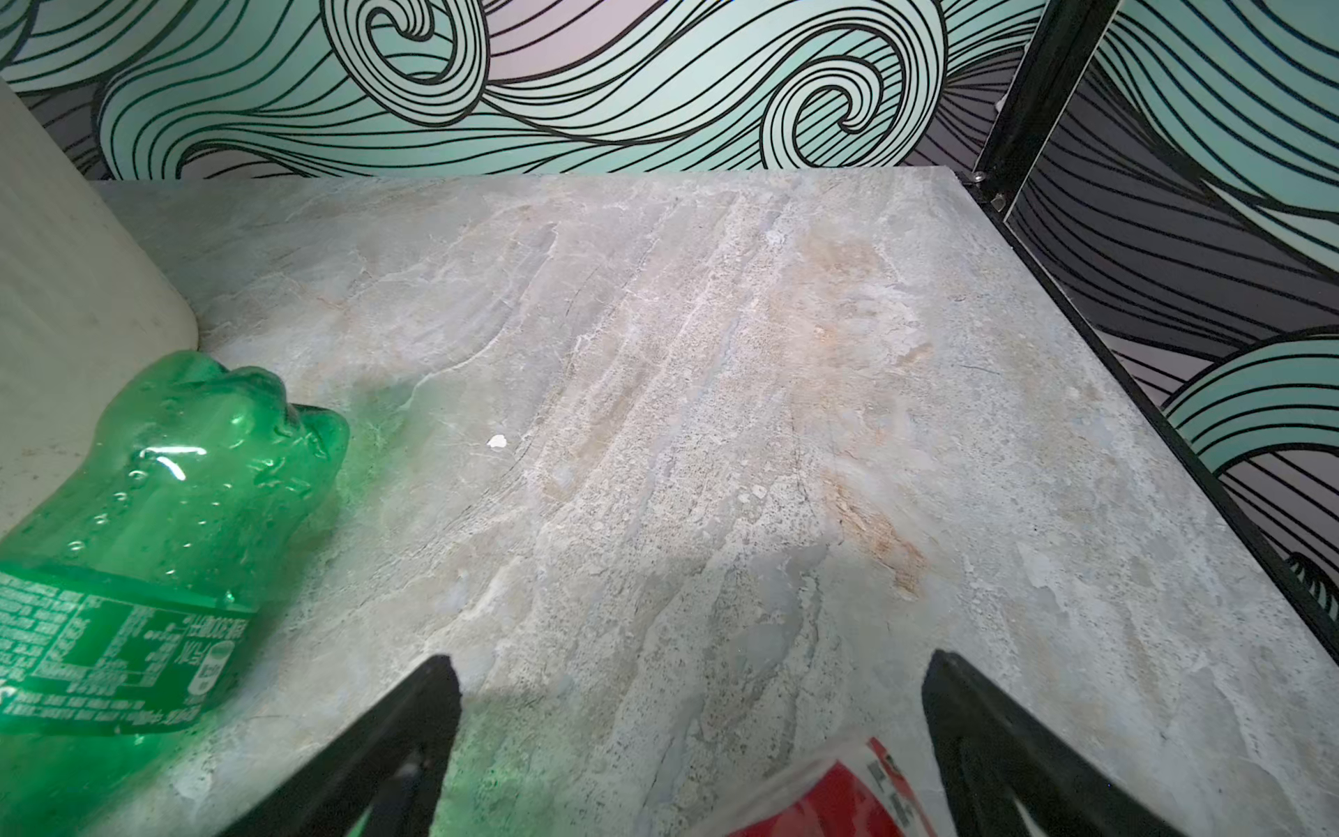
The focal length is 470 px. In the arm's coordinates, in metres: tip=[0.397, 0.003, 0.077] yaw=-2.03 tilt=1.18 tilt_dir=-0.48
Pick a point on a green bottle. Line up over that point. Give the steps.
Green bottle: pixel (141, 565)
Going straight down, the gripper lands at: (677, 742)
Gap right in the image ≈ -0.147 m
Gap up in the image ≈ 0.032 m
Image right, in the arm's axes = (cos(yaw), sin(yaw)) = (cos(-2.03), sin(-2.03)) = (-0.443, -0.896)
Image up, in the arm's axes = (-sin(yaw), cos(yaw)) = (0.896, -0.443)
Move = gap right * image right + gap up * image up = -0.147 * (-0.443, -0.896) + 0.032 * (0.896, -0.443) = (0.094, 0.118) m
Goal = tip + move = (0.397, 0.003) + (0.094, 0.118) = (0.491, 0.121) m
Distance to move = sqrt(0.094^2 + 0.118^2) = 0.151 m
Already lined up (within 0.02 m)? 0.151 >= 0.02, so no
